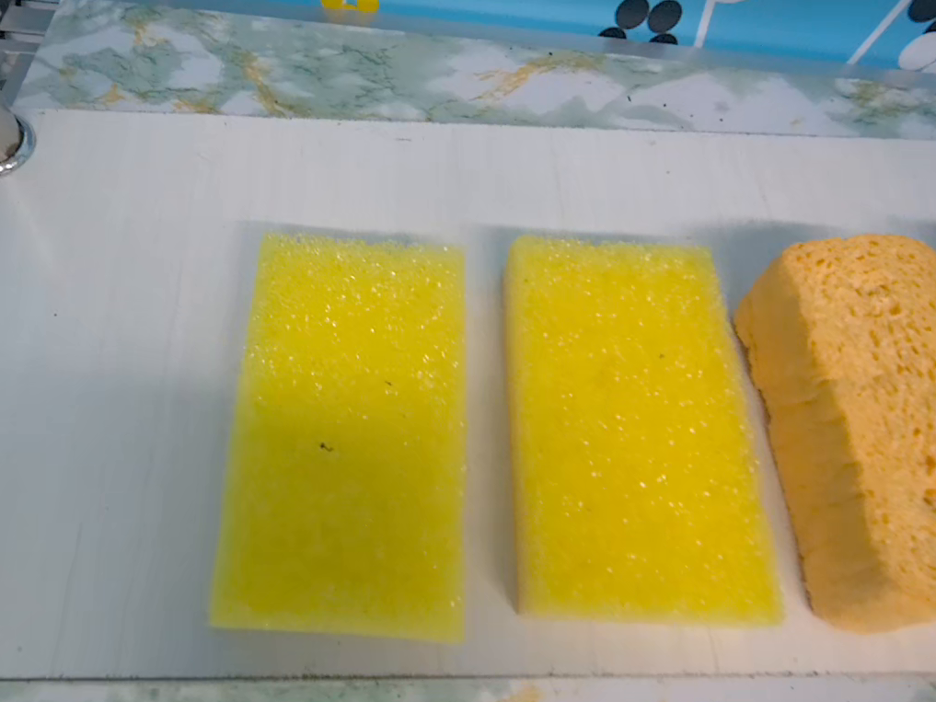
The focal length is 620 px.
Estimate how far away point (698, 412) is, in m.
0.186
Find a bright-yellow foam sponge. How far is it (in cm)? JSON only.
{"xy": [343, 489], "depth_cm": 17.1}
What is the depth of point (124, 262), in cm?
22.4
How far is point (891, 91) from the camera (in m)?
0.379
